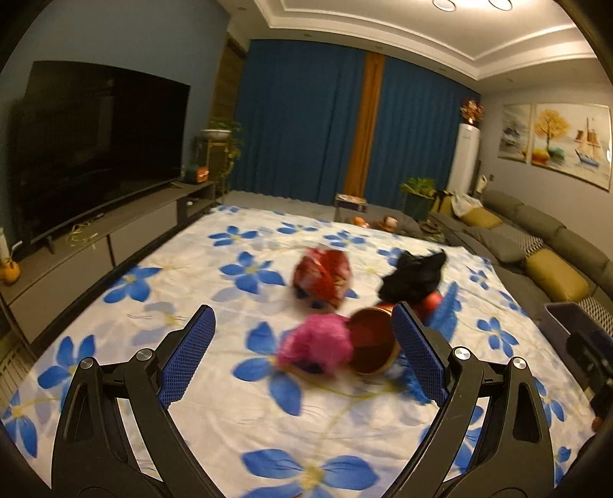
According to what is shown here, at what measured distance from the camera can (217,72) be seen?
1980 millimetres

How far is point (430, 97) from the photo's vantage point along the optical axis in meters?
2.488

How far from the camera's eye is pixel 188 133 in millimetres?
1840

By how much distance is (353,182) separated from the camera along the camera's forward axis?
310.9 centimetres

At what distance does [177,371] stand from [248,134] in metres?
3.363

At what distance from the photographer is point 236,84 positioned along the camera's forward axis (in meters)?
2.575

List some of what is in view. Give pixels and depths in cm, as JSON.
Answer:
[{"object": "floral sheet", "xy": [245, 387], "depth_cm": 17.6}]

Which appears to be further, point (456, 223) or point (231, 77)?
point (231, 77)

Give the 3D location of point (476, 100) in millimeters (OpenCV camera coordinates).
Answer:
(2671, -2212, 2337)

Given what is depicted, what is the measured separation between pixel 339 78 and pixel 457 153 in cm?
193.6

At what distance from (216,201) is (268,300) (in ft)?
6.986

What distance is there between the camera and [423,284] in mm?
226

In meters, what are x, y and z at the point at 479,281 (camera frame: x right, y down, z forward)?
(0.418, 0.089, 0.436)

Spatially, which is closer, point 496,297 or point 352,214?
point 496,297

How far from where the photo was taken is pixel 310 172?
3.105 m

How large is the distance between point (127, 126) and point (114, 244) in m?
0.715

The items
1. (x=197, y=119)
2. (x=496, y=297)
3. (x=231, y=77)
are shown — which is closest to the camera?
(x=496, y=297)

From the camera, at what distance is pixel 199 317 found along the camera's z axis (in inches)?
3.68
